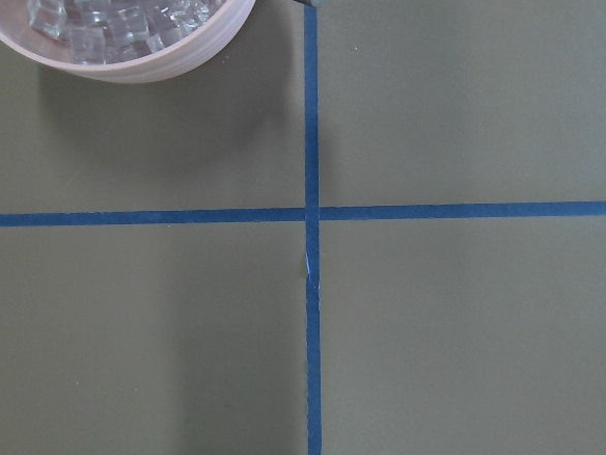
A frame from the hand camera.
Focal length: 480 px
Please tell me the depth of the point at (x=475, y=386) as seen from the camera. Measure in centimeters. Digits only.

33.9

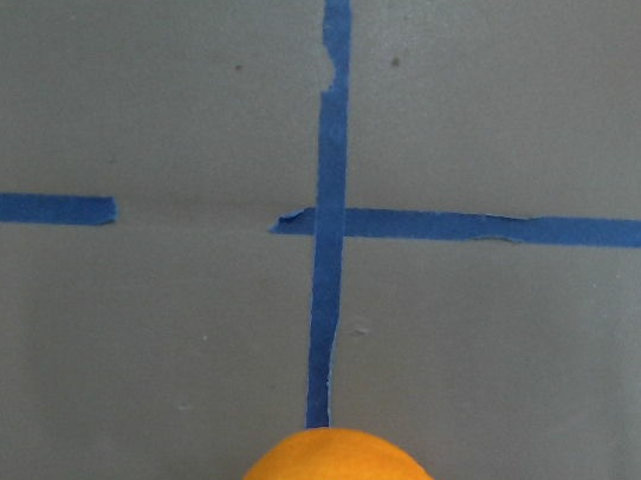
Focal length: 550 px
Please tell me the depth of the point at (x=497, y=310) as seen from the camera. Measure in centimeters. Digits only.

18.8

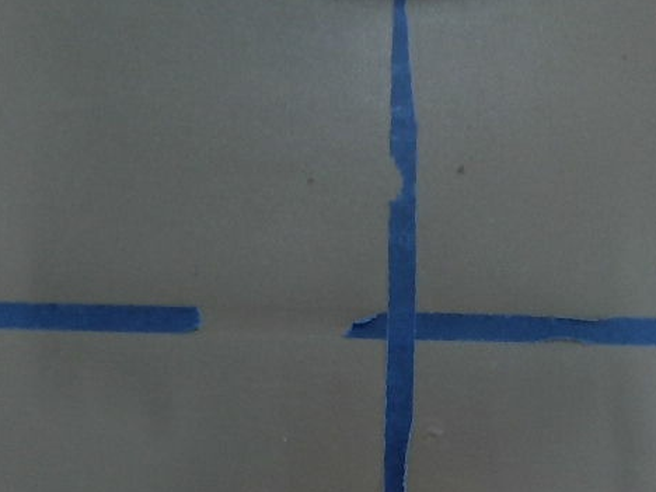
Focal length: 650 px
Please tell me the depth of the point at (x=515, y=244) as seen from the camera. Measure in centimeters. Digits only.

23.6

